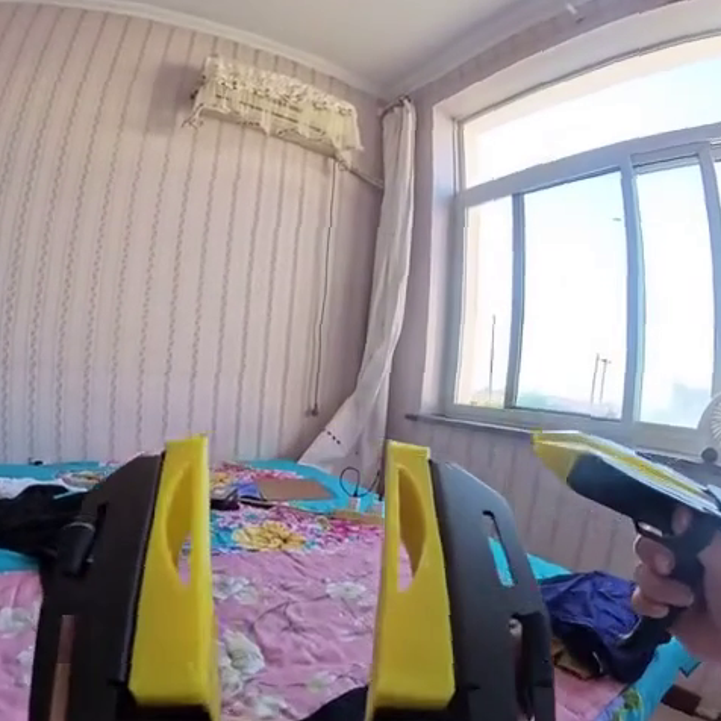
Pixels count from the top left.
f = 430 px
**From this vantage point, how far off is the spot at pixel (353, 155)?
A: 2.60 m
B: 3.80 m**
A

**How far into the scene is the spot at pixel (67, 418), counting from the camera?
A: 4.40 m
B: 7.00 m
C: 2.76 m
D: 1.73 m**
D

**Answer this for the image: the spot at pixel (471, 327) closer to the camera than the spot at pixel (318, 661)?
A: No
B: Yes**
A

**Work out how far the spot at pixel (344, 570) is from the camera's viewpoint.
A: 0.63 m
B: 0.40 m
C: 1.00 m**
C

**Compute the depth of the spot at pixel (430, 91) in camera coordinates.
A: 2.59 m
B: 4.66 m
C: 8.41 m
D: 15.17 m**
A

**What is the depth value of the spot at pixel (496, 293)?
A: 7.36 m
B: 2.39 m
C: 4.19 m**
B

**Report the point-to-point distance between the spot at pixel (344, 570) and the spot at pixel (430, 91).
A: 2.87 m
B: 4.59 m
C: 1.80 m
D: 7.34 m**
A

